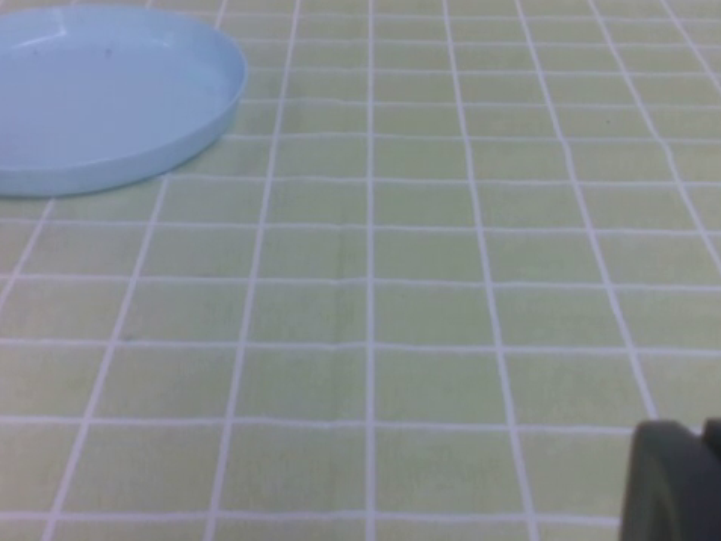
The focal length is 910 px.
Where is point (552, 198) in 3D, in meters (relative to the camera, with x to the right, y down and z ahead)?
(0.085, -0.032, 0.407)

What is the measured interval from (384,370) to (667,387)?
9.7 cm

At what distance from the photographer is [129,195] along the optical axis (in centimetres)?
39.5

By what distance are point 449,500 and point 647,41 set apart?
0.366 m

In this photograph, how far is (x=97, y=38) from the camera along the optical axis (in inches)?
19.90

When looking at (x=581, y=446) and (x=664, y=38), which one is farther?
(x=664, y=38)

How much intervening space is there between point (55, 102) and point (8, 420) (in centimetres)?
21.5

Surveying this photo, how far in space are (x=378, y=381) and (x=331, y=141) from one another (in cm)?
16.3

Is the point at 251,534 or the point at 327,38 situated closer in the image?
the point at 251,534

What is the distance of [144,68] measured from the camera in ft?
1.599

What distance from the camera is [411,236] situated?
0.380 metres

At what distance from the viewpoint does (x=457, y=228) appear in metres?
0.385

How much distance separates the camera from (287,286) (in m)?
0.351

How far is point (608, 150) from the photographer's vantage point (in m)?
0.442

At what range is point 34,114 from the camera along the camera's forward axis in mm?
445

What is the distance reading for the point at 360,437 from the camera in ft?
0.953

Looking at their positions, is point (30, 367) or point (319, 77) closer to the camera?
point (30, 367)

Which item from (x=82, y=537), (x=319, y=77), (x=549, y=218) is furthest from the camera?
(x=319, y=77)

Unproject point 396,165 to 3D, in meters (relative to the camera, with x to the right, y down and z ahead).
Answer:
(0.017, -0.049, 0.424)

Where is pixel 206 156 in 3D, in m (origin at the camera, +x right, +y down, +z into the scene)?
(-0.071, -0.053, 0.423)

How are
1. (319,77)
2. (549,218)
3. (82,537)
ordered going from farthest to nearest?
1. (319,77)
2. (549,218)
3. (82,537)

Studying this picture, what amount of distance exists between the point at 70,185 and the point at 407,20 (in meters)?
0.254

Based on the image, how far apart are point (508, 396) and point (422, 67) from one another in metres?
0.250
